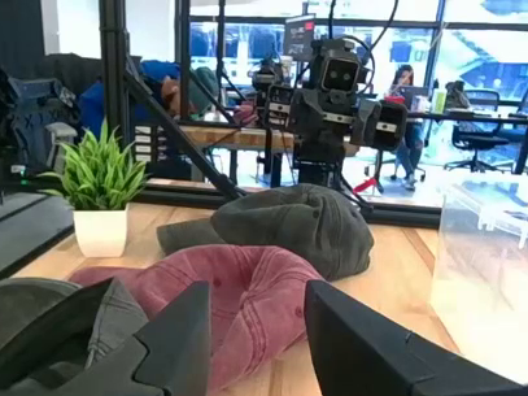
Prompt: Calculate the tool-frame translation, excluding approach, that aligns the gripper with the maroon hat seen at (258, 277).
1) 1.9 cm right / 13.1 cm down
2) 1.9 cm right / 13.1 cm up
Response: 1

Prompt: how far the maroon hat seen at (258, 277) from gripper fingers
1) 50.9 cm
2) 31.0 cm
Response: 2

